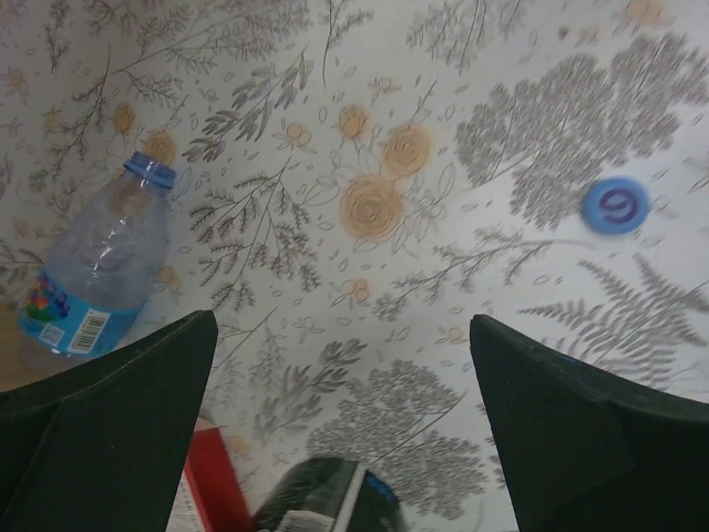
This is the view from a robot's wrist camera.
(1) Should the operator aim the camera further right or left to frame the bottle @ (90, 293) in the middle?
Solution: Left
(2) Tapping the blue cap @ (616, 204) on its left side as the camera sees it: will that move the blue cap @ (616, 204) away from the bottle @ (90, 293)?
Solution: Yes
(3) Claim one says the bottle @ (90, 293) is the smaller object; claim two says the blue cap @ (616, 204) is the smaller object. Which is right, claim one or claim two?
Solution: Claim two
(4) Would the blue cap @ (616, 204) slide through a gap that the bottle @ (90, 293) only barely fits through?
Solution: Yes
